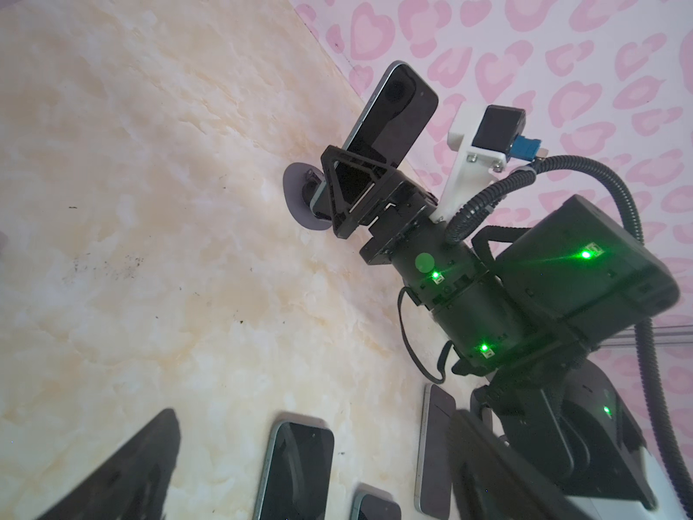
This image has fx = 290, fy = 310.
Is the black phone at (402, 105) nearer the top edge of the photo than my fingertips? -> yes
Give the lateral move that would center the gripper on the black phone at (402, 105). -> 8.0 cm right
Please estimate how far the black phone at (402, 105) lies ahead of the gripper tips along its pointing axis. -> 22.9 cm
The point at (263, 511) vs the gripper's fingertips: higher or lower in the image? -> lower
